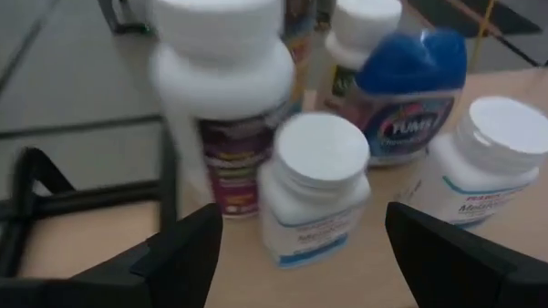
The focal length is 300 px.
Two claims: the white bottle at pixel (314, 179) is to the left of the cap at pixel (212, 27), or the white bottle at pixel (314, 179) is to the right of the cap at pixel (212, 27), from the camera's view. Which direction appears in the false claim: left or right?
left

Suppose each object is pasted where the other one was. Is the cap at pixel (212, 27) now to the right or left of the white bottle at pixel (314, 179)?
right

